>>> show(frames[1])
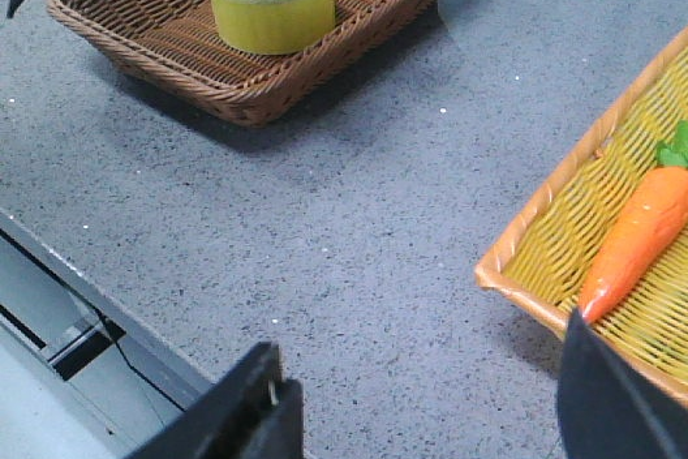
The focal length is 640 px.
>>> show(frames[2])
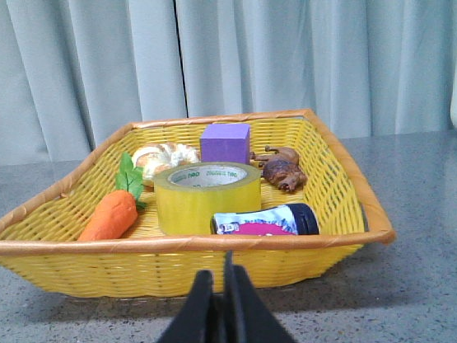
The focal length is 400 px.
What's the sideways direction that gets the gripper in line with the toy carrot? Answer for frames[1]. Right
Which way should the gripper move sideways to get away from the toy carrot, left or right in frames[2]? Right
